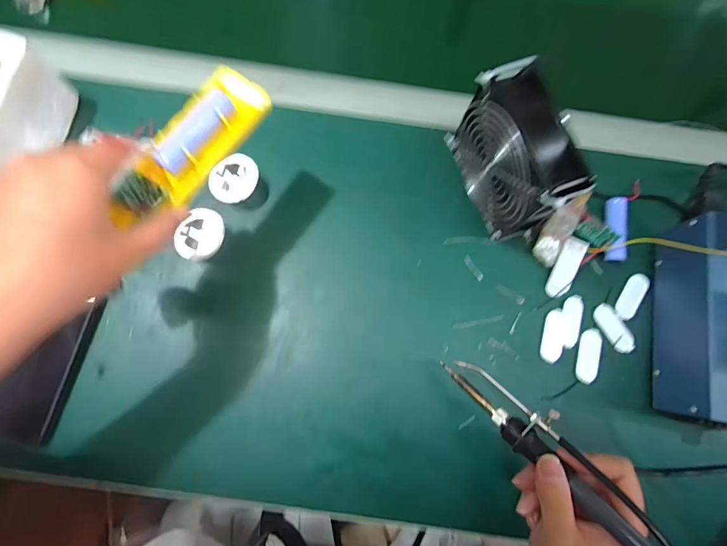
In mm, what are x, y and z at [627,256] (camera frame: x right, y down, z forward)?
(266, -16, 395)

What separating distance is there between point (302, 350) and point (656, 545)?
0.29 metres

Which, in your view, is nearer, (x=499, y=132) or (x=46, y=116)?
(x=499, y=132)

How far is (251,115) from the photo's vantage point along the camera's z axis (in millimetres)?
289

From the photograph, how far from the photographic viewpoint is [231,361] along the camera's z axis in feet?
1.25

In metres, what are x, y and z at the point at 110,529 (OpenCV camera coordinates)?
(-0.430, 0.434, 0.676)

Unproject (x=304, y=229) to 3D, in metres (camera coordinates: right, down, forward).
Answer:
(-0.061, -0.046, 0.411)

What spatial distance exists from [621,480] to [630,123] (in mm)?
559

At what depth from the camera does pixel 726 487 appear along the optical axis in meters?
0.36

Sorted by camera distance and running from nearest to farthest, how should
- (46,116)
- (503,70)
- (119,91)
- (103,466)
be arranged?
(503,70) < (103,466) < (46,116) < (119,91)

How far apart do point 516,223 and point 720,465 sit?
0.953ft

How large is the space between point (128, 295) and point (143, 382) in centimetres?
8.5

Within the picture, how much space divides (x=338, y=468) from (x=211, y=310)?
0.19 meters

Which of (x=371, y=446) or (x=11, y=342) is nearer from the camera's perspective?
(x=11, y=342)

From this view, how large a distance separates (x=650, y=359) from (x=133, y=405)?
49.3cm

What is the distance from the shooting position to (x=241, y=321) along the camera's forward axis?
15.32 inches

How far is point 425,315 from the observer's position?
392 mm

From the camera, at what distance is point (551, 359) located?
382 millimetres

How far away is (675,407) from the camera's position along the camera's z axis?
0.34 meters

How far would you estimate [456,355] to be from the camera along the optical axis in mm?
386

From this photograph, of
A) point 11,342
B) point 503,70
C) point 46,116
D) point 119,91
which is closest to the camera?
point 11,342

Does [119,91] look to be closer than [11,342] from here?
No

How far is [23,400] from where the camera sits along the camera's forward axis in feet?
1.17
